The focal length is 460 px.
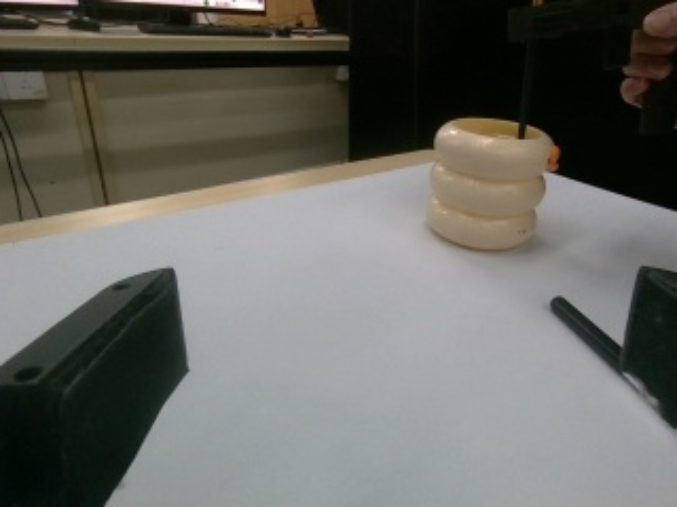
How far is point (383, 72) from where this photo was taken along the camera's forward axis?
1448 millimetres

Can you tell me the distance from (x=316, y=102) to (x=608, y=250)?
1576mm

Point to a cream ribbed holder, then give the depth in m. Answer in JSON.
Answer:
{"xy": [489, 182], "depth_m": 0.373}

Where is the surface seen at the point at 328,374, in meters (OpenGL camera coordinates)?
(-0.005, -0.069, -0.259)

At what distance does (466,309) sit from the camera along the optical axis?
1.058ft

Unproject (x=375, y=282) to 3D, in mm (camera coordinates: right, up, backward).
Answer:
(29, -22, -350)

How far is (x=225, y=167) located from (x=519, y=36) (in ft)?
4.787

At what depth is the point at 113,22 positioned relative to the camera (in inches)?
61.59

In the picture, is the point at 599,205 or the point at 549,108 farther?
the point at 549,108

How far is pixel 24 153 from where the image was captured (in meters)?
1.263

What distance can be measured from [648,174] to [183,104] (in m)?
1.329

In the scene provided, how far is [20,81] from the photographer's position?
1.182 m

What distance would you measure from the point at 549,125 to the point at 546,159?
2.986 ft

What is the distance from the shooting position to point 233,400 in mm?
240

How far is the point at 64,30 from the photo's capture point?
1.322 metres

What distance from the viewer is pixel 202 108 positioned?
1547 mm

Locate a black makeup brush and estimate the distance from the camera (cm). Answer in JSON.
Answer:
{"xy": [584, 330], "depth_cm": 29.4}

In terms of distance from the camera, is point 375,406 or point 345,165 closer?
point 375,406

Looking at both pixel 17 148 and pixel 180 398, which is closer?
pixel 180 398
